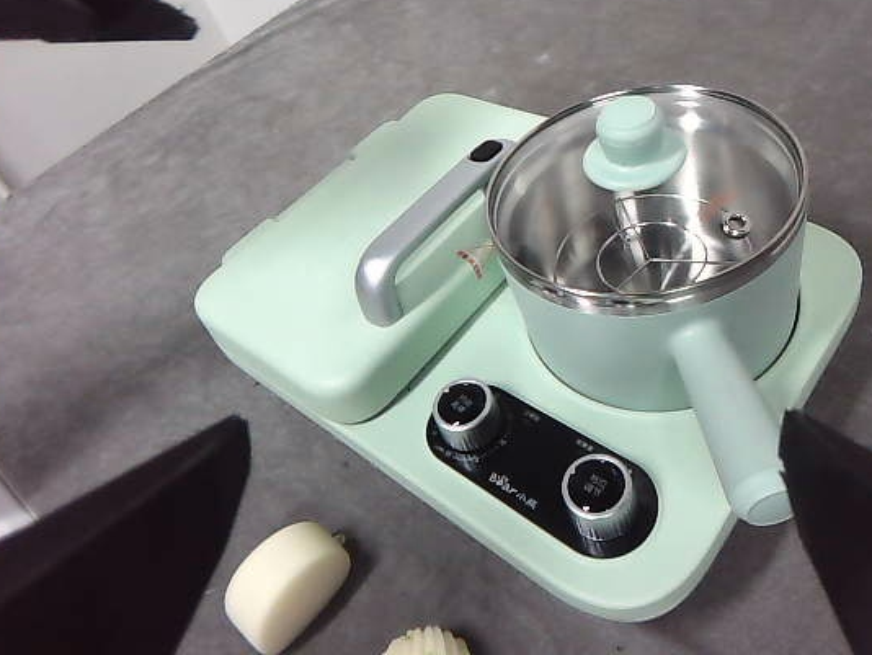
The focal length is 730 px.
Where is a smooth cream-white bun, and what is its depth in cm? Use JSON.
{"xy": [299, 565], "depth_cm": 38.3}
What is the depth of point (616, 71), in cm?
70.4
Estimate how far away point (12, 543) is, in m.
0.082
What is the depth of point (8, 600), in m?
0.072
